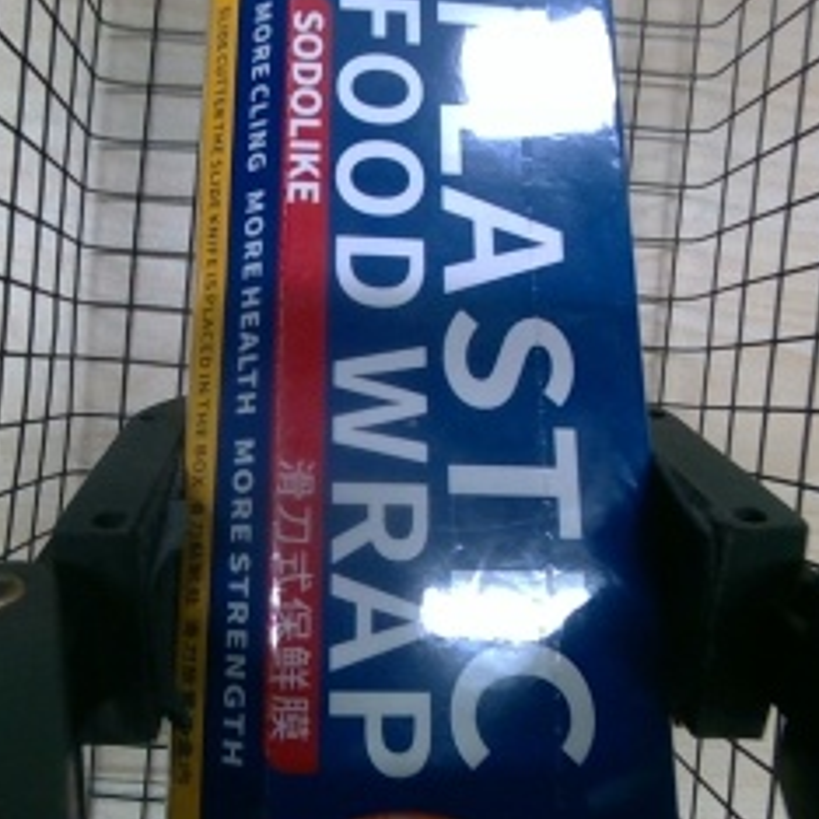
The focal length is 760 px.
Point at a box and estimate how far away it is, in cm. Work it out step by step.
Position in the image: (418, 649)
Edge pixels: (190, 402), (642, 402)
Apparent size = 642 - 190 = 452 px
Real size ≈ 4.9 cm
Distance = focal length * real size / apparent size = 760 * 4.9 / 452 = 8.2 cm
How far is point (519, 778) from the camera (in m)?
0.07
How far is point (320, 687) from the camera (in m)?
0.07
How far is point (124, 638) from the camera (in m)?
0.07
